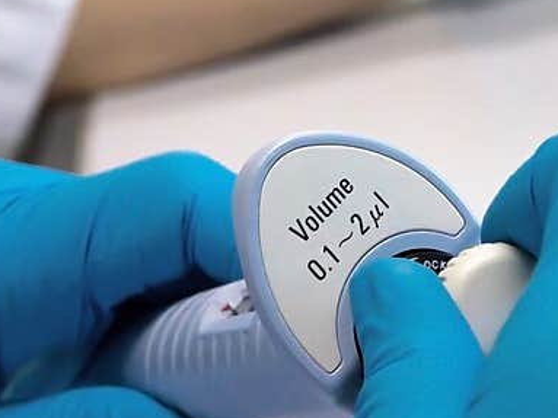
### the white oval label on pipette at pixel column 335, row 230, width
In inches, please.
Around 1.2in across.

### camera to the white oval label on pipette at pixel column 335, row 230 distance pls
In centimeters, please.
About 71.4cm.

